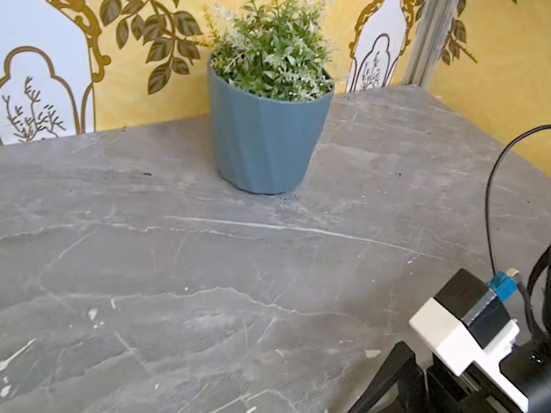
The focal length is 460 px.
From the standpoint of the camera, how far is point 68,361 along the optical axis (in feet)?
1.18

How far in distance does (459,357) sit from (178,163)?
16.29 inches

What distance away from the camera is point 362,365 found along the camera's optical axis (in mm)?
383

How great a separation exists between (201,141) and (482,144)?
0.47m

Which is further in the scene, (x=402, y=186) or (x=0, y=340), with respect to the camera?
(x=402, y=186)

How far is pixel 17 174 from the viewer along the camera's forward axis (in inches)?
20.25

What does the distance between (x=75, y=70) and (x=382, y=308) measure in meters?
0.43

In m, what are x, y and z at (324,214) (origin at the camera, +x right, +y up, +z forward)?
(0.062, -0.010, 0.539)

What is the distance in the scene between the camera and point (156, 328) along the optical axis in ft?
1.28

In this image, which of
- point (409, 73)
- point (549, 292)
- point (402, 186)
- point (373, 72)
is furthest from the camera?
point (409, 73)

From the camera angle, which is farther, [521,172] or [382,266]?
[521,172]

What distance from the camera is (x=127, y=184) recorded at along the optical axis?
530 millimetres

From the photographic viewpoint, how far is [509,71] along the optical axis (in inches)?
30.70

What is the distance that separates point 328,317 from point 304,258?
7.6 centimetres

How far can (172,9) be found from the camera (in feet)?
1.96

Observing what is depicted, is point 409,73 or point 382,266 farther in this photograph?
point 409,73

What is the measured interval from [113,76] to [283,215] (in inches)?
10.48

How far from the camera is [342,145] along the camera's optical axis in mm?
667

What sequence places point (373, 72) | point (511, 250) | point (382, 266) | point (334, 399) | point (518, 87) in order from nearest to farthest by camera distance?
point (334, 399), point (382, 266), point (511, 250), point (518, 87), point (373, 72)

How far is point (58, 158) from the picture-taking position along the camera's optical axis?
54.4 centimetres

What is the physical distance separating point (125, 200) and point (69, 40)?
18.3 centimetres

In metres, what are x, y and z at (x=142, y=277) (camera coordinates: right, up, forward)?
(-0.115, -0.061, 0.431)

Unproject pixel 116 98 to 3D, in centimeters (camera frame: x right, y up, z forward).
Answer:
(-19.0, 12.3, 61.5)
